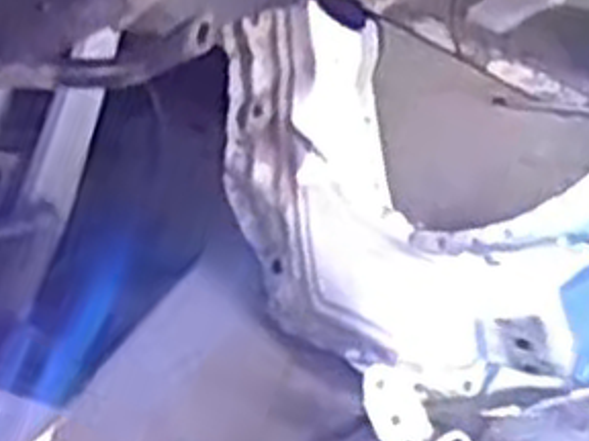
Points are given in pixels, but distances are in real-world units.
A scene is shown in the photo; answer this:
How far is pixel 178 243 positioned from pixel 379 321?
973 mm

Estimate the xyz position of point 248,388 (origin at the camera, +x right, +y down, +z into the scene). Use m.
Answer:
(-0.037, 0.135, 1.176)

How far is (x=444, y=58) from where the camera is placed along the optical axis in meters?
1.602

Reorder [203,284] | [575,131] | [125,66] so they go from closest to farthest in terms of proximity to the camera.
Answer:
[125,66] < [203,284] < [575,131]

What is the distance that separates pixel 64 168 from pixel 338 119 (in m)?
0.558

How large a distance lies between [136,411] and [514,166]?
46.7 centimetres

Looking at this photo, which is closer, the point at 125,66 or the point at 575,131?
the point at 125,66

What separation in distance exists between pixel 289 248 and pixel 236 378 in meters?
0.129

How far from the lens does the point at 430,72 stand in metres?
1.565

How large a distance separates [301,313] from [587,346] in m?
0.235

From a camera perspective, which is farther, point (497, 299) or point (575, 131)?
point (575, 131)

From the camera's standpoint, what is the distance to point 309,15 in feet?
4.671

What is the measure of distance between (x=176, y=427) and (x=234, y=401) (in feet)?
0.165

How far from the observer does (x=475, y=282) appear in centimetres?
121.4

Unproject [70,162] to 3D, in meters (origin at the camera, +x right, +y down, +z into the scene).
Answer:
(-0.277, -0.072, 1.842)

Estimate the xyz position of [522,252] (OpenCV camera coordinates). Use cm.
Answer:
(19.3, 2.7, 124.2)

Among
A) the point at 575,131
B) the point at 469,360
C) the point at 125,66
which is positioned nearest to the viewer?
the point at 125,66

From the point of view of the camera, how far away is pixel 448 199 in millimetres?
1403

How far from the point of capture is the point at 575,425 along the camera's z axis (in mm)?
1120

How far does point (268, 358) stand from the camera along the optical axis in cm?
119.9

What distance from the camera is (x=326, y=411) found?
1.151 m

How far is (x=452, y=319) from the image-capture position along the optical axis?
1.189m
